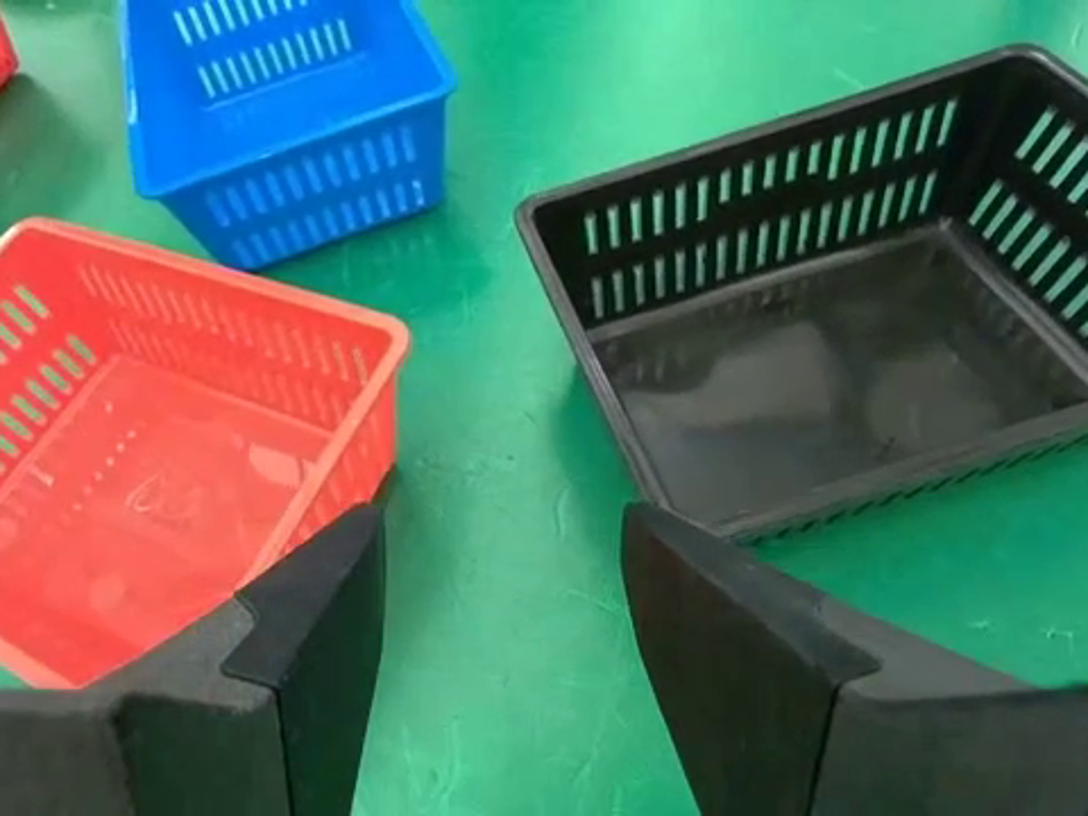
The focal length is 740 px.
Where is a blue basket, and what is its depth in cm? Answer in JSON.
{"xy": [286, 89], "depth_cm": 36.1}
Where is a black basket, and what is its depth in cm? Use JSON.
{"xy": [851, 286], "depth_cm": 23.6}
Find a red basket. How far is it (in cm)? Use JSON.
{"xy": [116, 427], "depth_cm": 25.8}
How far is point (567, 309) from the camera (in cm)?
18.5
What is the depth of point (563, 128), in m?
0.310
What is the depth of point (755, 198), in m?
0.220
